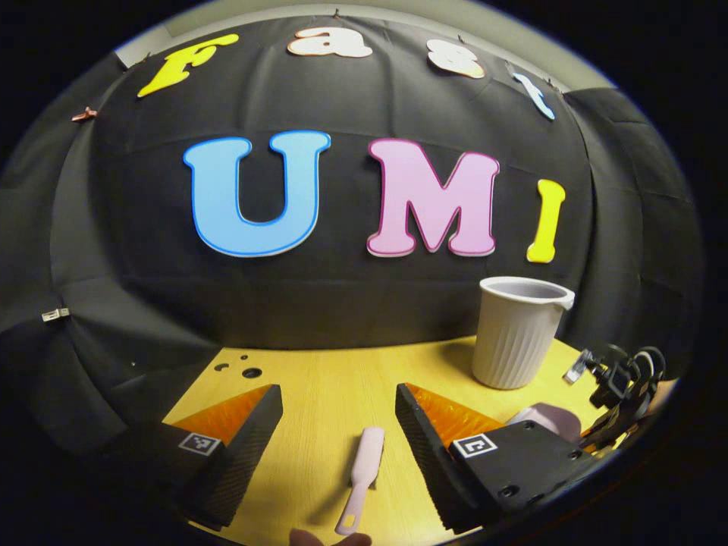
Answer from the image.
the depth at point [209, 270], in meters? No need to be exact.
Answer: ~0.49 meters.
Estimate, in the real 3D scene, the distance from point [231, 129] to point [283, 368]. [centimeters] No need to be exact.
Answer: ~67 centimeters.
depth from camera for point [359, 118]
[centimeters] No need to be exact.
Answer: ~44 centimeters.
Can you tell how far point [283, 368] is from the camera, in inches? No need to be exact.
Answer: ~22 inches.
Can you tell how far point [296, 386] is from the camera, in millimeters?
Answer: ~485 millimeters.
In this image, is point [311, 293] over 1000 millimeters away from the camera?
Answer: No.
